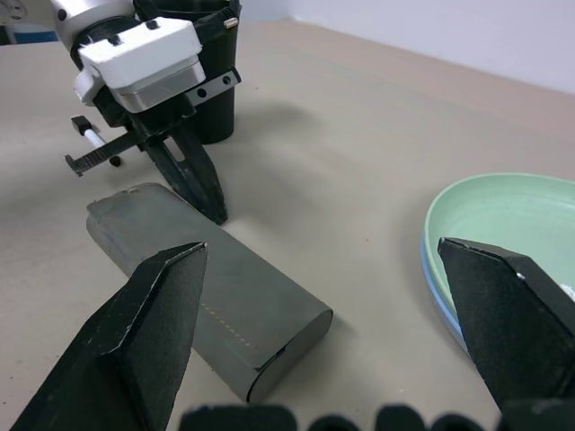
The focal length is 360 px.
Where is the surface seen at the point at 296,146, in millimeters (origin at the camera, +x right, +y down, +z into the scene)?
(11, -65, 334)

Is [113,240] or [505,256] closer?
[505,256]

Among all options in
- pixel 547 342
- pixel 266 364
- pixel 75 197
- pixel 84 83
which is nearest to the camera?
pixel 547 342

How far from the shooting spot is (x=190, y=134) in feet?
0.781

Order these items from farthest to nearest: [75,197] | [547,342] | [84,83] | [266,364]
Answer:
[75,197]
[84,83]
[266,364]
[547,342]

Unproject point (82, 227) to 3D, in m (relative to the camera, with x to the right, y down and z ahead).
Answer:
(-0.136, 0.008, 0.237)

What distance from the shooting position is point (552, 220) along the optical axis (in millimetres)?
247

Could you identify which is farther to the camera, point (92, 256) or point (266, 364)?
point (92, 256)

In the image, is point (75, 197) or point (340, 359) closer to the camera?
point (340, 359)

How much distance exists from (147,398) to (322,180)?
243mm

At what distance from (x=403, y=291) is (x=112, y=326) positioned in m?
0.176

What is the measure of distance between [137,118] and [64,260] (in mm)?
97

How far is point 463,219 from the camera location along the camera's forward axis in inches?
9.62

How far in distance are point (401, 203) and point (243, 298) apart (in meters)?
0.158

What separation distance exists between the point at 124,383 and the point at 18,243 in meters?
0.214

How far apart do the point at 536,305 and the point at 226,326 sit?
0.396 feet

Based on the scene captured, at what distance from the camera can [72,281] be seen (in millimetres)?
202

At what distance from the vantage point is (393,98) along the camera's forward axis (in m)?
0.446

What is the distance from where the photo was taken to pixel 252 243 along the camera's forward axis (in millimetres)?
232

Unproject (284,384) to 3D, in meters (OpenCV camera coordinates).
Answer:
(0.000, 0.078, 0.164)

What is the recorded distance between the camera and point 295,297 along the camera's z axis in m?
0.171

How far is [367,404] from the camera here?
156mm

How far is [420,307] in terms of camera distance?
0.645 feet
